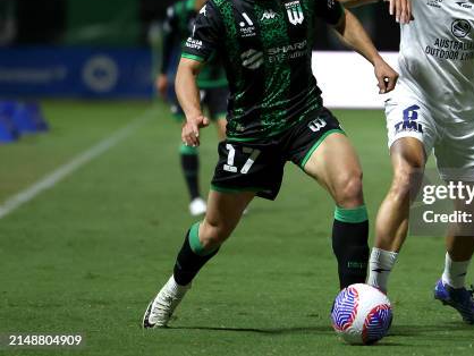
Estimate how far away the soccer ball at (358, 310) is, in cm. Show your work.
Endpoints: (331, 314), (393, 314)
Real size ≈ 29.3 cm
Apparent size = 393 - 331 = 62 px
Focal length ≈ 2650 px
Depth = focal length · real size / apparent size = 2650 · 29.3 / 62 = 1252.3 cm
